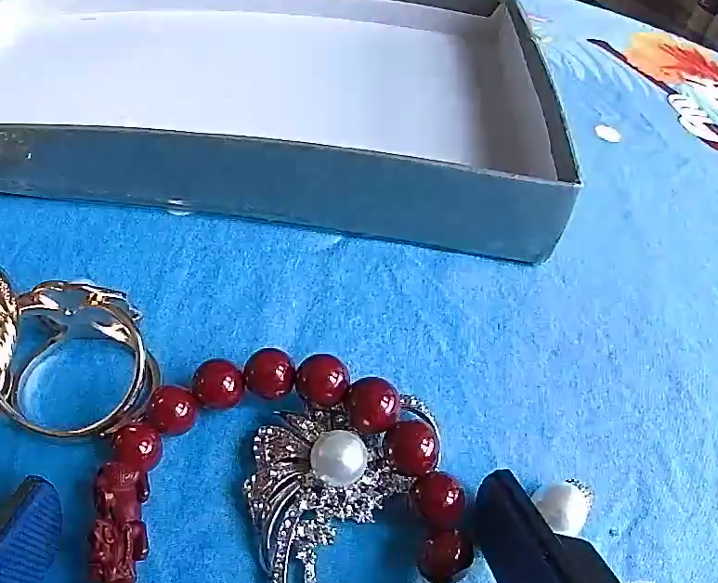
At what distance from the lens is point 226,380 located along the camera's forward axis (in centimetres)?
12.0

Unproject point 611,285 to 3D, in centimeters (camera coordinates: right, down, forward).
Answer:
(8.1, -0.3, 17.1)

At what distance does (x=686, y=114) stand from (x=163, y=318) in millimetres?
291

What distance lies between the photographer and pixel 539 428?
13.4 centimetres

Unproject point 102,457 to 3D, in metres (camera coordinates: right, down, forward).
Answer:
(-0.057, 0.037, 0.115)

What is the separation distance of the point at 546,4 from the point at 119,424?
15.16 inches

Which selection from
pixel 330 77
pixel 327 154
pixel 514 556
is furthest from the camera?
pixel 330 77

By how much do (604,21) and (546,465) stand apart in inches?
13.95

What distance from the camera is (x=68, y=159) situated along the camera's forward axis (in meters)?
0.154

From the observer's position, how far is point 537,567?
0.082 metres

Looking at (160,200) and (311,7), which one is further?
(311,7)

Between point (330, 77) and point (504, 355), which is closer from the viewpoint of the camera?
point (504, 355)

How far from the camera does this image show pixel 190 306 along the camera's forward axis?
14.7 centimetres

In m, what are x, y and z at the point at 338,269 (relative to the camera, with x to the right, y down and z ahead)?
(-0.006, -0.006, 0.161)

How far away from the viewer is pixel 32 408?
0.120 m

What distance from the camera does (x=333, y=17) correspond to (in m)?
0.276

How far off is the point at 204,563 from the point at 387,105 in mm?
178

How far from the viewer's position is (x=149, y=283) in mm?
150

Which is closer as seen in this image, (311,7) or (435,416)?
(435,416)

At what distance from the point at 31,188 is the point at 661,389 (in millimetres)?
204

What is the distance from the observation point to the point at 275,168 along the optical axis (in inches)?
5.98

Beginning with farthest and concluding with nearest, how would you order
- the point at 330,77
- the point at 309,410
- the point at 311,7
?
the point at 311,7, the point at 330,77, the point at 309,410

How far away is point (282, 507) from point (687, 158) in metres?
0.242
